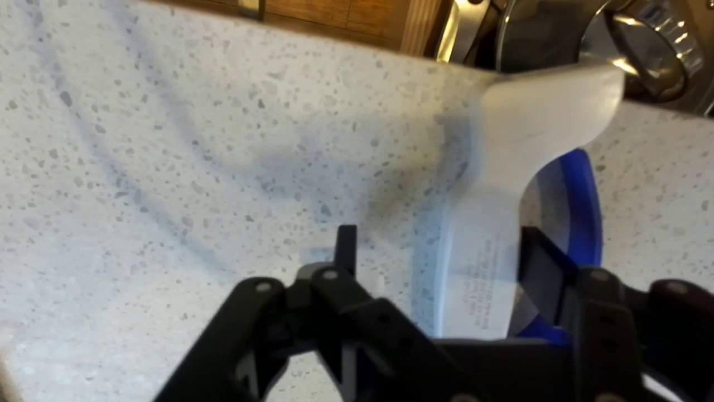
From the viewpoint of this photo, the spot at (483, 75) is 14.7cm away.
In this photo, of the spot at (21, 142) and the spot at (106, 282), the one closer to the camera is the spot at (21, 142).
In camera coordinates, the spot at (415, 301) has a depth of 18.7cm.
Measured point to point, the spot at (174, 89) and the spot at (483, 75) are 11.1cm apart.
